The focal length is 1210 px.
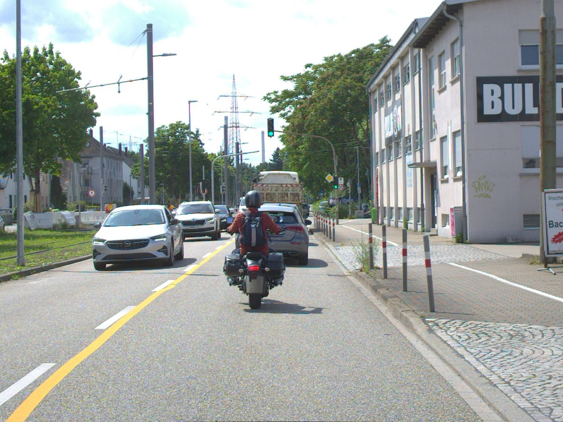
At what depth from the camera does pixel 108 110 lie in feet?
256

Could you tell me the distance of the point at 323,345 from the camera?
12.4 meters

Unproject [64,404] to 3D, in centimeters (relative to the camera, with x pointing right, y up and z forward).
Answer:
(-156, -139, 866)

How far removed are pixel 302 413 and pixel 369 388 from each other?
1281 mm

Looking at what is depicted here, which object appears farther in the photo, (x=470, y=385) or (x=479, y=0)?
(x=479, y=0)

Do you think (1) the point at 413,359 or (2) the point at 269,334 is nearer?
(1) the point at 413,359

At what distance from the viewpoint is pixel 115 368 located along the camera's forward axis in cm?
1045

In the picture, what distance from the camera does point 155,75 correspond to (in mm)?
57774

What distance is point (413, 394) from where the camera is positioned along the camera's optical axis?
9354mm

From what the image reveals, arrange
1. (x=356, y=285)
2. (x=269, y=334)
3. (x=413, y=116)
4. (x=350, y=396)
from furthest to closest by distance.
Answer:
(x=413, y=116) → (x=356, y=285) → (x=269, y=334) → (x=350, y=396)

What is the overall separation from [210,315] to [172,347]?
345cm

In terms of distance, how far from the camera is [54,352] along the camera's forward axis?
446 inches

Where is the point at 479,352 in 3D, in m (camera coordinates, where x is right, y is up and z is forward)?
(1.90, -1.34, 11.57)

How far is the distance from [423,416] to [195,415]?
1569mm

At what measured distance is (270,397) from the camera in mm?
9080

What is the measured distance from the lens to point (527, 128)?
3719cm

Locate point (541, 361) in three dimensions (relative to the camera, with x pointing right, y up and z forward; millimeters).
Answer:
(2335, -1342, 10839)

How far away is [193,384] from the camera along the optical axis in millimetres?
9606

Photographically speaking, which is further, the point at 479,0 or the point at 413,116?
the point at 413,116

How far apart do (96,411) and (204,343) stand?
4.01 metres

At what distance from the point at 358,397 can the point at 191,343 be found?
3562 mm

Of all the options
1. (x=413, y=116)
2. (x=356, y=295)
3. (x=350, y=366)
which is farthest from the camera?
(x=413, y=116)

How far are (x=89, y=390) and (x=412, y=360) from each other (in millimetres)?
3454
